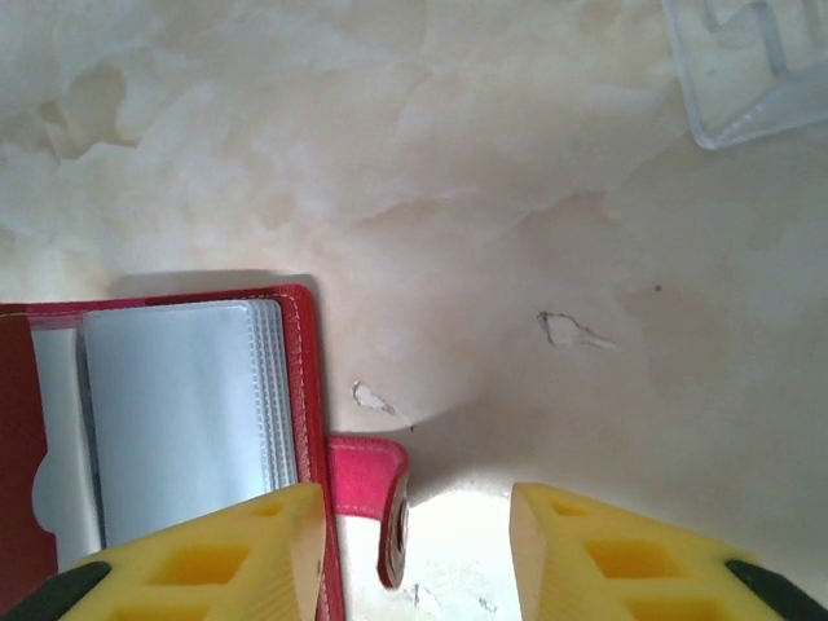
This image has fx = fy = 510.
Input: How far ahead along the tool axis is the red leather-like wallet from the TCP?
1) 3 centimetres 2) 2 centimetres
Output: 1) 3 centimetres
Input: So is the red leather-like wallet left of the fingers, or right of them?
1) left 2) right
Output: 1) left
